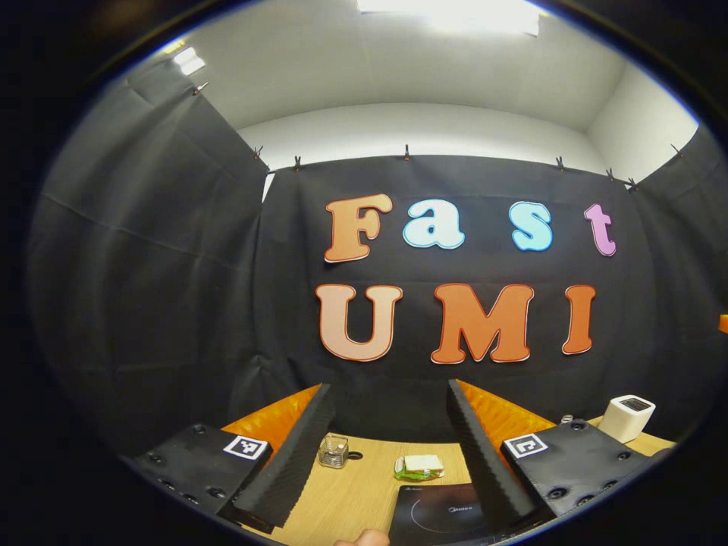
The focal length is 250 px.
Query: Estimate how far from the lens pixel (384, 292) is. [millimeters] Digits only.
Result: 832
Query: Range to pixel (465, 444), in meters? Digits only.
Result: 0.078
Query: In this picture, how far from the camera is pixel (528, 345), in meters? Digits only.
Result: 0.649
